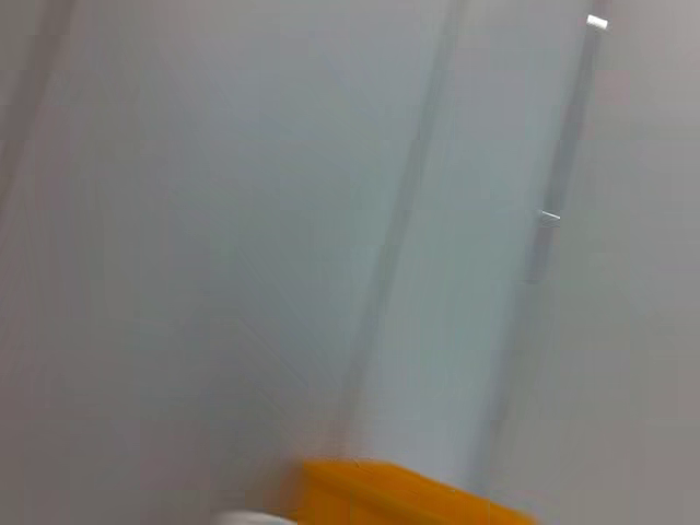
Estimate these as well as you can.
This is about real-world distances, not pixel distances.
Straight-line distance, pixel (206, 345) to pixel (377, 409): 25.8 centimeters.
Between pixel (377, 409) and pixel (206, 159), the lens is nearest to pixel (206, 159).
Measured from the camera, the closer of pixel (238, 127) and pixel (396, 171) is pixel (238, 127).
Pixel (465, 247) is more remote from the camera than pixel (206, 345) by 26.7 centimeters.
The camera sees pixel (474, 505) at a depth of 66.7 centimeters.
